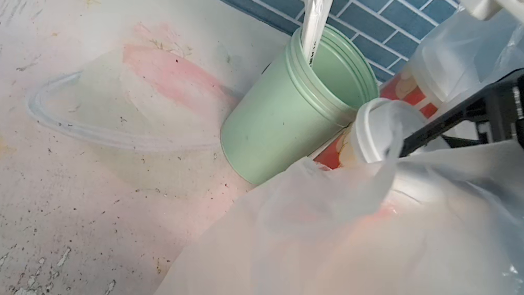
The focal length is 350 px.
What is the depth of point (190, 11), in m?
0.501
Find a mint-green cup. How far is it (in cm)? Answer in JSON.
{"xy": [303, 102], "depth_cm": 32.3}
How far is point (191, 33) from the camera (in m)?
0.484
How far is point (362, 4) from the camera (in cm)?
61.6
